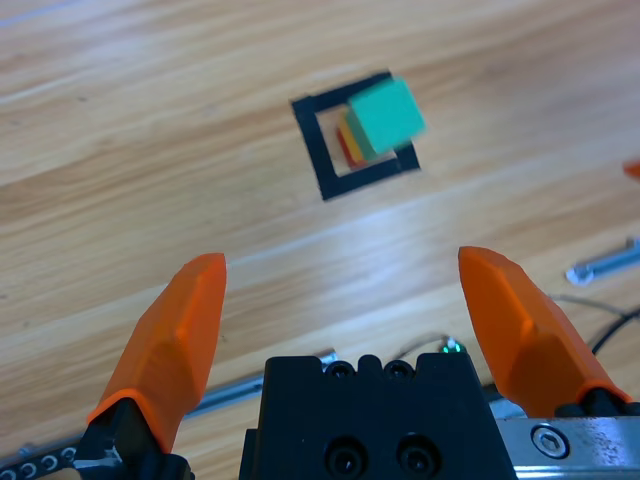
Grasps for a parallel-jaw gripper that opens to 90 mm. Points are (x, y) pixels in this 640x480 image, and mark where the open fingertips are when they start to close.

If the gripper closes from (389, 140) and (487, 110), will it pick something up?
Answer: No

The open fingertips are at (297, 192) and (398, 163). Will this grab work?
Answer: No

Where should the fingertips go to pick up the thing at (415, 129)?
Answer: [[328, 137], [428, 107]]

